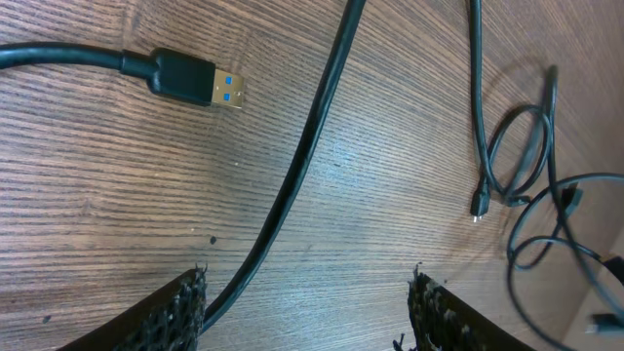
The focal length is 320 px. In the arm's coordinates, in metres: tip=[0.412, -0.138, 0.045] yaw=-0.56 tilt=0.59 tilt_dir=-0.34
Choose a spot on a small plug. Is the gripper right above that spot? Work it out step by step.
Small plug: pixel (480, 205)
Spot straight below the gripper: (238, 214)
Offset right in the image: about 0.207 m
Offset up in the image: about -0.044 m (measured in the arm's xy plane; from this camera angle, the point appears above the landing spot)
Image right, in the arm's axes = (cos(yaw), sin(yaw)) = (cos(-0.56), sin(-0.56)) = (0.847, -0.531)
Image up, in the arm's axes = (-sin(yaw), cos(yaw)) = (0.531, 0.847)
Move = offset right * image right + offset up * image up = 0.207 * (0.847, -0.531) + (-0.044) * (0.531, 0.847) = (0.152, -0.147) m
Goal = tip + move = (0.412, -0.138) + (0.152, -0.147) = (0.564, -0.285) m
Distance to move = sqrt(0.152^2 + (-0.147)^2) = 0.211 m
Lined up (within 0.02 m)? 0.211 >= 0.02, so no
